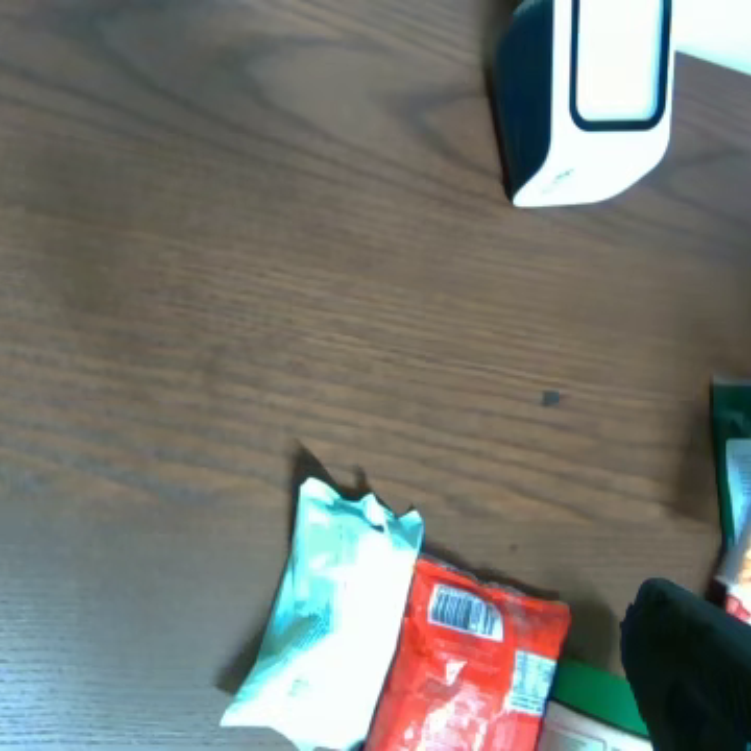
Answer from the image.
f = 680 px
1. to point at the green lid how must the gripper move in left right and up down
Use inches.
right: 6.5 inches, down: 9.9 inches
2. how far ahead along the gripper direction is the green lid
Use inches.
7.5 inches
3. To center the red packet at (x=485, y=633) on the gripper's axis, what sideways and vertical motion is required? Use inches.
right: 4.0 inches, down: 8.3 inches
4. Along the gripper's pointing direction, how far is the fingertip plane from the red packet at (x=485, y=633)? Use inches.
7.7 inches
